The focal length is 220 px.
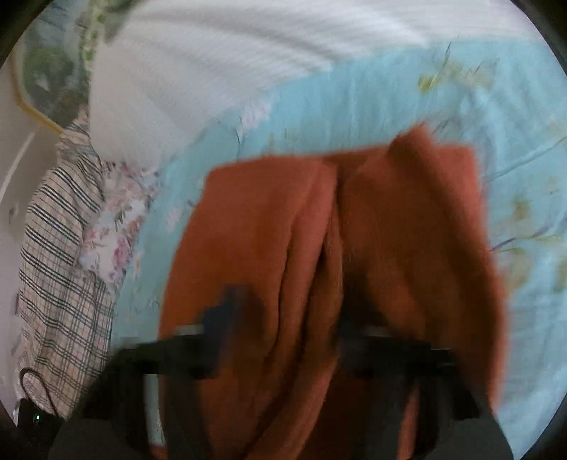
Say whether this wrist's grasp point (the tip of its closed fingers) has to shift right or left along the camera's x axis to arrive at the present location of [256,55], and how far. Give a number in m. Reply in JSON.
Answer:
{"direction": "left", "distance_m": 0.033}

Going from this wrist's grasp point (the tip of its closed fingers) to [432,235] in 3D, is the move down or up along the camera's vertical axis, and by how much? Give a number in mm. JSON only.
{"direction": "up", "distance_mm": 36}

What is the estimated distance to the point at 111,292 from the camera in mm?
566

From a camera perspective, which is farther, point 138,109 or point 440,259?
point 138,109

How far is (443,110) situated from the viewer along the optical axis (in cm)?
9.4

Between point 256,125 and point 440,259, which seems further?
point 256,125

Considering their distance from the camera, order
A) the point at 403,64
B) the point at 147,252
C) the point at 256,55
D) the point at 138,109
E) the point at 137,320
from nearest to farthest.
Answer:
the point at 403,64 → the point at 256,55 → the point at 138,109 → the point at 137,320 → the point at 147,252

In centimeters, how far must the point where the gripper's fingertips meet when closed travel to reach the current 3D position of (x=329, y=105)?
16.8

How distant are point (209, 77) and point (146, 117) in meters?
0.203

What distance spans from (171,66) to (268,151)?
22.6 centimetres

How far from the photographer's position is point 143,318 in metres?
0.345

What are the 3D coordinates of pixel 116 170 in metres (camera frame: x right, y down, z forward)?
(-0.616, -0.235, 0.616)

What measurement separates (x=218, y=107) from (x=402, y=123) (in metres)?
0.295

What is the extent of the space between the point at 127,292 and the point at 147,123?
1.480 feet

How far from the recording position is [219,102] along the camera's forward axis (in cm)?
29.3

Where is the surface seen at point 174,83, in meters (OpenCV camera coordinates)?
(-0.173, -0.242, 0.259)

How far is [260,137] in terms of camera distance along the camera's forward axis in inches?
9.26

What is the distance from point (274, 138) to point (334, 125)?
7.5 centimetres

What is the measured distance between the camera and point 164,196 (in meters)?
0.444

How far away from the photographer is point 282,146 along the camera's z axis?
0.206m

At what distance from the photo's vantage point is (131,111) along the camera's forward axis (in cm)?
32.7

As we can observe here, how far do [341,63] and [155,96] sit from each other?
12.58 inches

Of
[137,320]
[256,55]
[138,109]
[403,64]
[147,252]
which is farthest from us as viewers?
[147,252]

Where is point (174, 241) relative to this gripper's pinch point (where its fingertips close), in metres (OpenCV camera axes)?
(-0.176, -0.023, 0.197)

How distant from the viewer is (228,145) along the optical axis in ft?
0.917

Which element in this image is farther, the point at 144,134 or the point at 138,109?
the point at 144,134

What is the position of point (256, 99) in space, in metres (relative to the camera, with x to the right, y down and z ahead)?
(-0.035, -0.184, 0.259)
